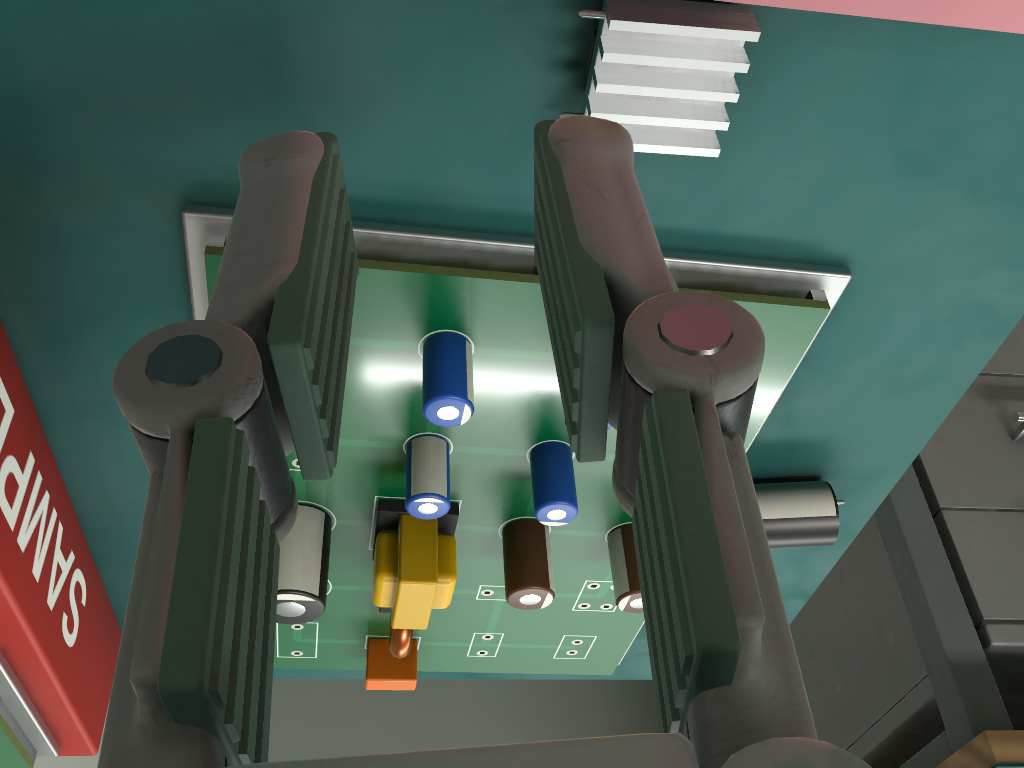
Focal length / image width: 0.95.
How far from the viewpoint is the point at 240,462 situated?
3.76 inches

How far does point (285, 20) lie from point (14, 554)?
0.172 meters

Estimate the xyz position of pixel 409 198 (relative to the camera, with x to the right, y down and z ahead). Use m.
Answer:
(-0.025, -0.045, 0.237)

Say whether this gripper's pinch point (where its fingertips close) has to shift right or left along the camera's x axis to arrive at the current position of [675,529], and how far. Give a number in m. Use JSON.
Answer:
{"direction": "right", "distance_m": 0.024}

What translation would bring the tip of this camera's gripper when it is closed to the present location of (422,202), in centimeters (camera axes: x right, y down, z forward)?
(-1.2, -2.7, 10.4)

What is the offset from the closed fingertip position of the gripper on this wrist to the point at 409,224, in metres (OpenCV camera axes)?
(-0.016, -0.022, 0.109)

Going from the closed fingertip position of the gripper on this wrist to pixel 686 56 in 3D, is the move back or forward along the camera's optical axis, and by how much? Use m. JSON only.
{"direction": "forward", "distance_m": 0.062}

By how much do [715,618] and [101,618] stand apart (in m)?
0.343

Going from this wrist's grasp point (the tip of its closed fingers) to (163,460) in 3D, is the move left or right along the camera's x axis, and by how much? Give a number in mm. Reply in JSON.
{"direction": "left", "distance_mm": 27}

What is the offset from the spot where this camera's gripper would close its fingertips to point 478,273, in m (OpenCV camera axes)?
(0.001, -0.010, 0.110)

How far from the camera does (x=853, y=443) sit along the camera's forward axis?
32.7 centimetres

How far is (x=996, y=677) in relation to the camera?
96.1cm

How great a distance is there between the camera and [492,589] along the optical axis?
368mm

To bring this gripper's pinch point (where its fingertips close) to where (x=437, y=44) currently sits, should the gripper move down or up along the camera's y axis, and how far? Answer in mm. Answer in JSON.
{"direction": "up", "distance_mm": 54}

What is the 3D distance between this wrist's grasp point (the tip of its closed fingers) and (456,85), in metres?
0.092

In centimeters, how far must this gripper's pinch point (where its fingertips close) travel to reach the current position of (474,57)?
9.1

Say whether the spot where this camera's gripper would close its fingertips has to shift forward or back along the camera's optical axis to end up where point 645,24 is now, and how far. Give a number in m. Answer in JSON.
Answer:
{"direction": "forward", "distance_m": 0.055}

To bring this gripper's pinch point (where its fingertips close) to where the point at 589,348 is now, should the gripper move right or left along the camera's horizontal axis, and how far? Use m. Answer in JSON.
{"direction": "right", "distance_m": 0.018}

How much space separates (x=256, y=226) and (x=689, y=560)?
68mm

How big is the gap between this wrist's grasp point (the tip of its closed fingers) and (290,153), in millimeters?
24
